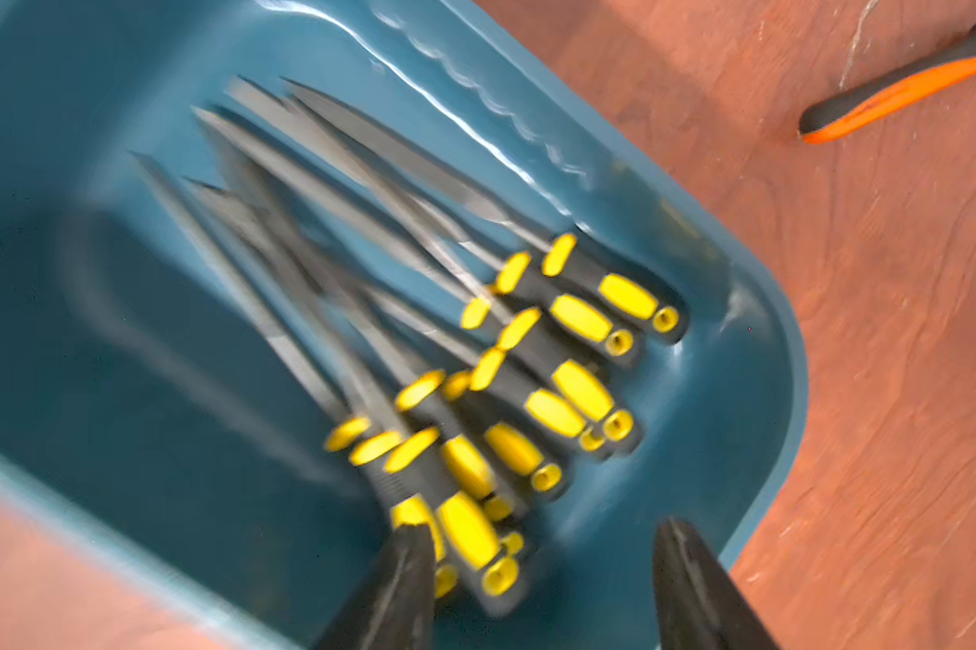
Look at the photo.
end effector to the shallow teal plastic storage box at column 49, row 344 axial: 7.4 cm.
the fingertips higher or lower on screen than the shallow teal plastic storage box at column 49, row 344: Lower.
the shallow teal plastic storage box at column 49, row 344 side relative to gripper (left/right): Left.
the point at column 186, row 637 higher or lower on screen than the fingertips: Lower.
